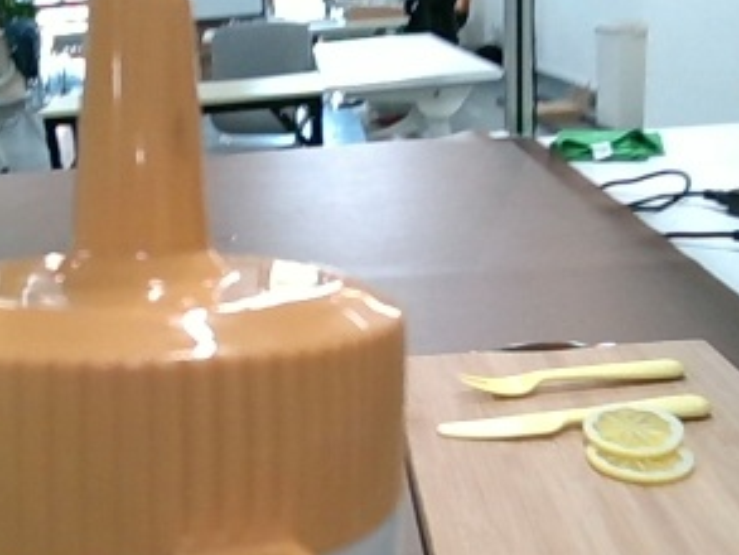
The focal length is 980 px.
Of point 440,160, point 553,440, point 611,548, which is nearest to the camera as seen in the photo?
point 611,548

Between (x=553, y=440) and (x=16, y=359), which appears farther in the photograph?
(x=553, y=440)

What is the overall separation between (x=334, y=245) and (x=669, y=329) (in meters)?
0.423

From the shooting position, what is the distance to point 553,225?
1179mm

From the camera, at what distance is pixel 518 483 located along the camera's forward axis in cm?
57.4

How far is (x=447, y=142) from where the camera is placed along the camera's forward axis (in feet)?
5.707

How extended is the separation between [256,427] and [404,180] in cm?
139.6

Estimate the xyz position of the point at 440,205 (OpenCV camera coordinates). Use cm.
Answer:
(8.8, -9.3, 129.2)

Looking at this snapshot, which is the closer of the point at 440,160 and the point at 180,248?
the point at 180,248

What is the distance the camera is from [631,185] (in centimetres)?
134.5

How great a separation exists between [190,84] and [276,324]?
0.090 feet

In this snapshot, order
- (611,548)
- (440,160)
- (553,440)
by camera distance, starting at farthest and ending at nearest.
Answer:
(440,160), (553,440), (611,548)

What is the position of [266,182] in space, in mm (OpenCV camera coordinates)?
(-161, -145, 1498)

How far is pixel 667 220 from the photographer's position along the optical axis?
117.9 centimetres

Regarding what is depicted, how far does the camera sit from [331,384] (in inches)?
3.11

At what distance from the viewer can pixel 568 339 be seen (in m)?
0.830

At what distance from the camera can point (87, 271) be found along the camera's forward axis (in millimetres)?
85

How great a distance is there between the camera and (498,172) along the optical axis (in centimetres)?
148.3

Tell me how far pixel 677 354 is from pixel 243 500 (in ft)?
2.334

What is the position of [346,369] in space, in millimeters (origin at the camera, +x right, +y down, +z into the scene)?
(-2, 8, 80)

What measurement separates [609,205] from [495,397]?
62.2cm
